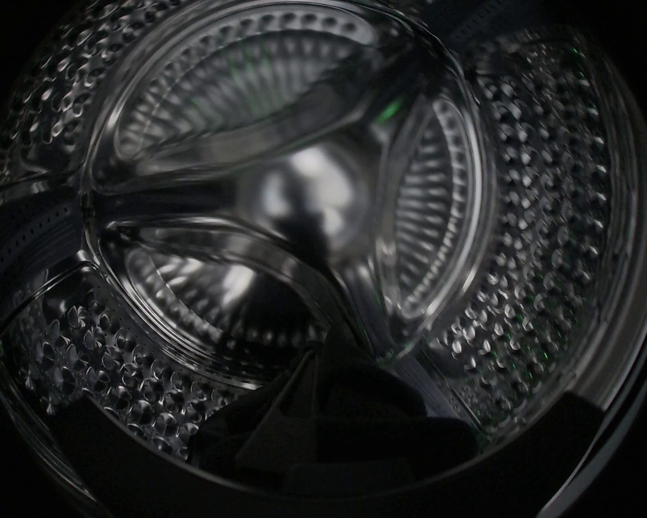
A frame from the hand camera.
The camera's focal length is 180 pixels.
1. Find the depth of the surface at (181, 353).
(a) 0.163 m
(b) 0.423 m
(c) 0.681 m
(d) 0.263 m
a
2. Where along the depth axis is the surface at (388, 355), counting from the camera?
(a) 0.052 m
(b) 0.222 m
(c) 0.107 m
b
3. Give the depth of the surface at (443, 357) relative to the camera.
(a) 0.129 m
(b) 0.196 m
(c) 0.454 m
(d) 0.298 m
b
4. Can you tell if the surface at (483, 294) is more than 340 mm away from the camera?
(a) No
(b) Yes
a
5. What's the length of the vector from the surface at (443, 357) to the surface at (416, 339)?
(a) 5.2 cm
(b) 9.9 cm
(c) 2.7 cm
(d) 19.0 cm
a
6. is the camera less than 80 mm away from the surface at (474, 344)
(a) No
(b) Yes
a
